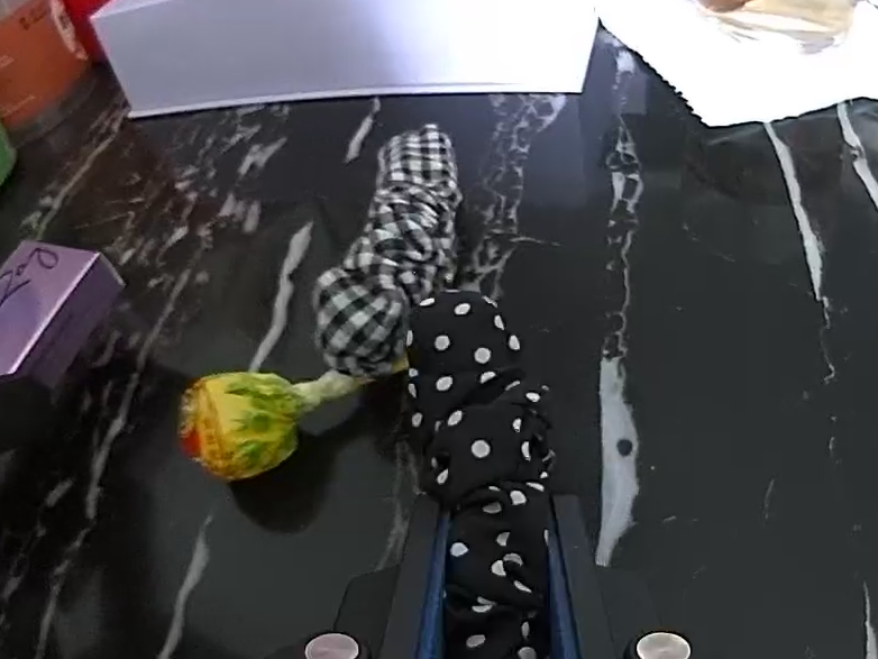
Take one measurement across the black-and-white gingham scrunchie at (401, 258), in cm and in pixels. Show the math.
Physical span ≈ 2.5 cm
Opposite edges: (360, 235), (452, 280)
Apparent span = √((452 − 360)² + (280 − 235)²) = 102 px
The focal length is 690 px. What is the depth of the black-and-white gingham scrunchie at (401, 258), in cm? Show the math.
Distance from the camera = focal length × physical span / apparent span = 690 × 2.5 / 102 = 16.9 cm
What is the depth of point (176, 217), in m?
0.238
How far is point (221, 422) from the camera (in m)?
0.142
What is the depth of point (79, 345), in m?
0.168
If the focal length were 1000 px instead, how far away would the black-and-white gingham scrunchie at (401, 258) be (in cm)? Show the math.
Distance from the camera = focal length × physical span / apparent span = 1000 × 2.5 / 102 = 24.5 cm
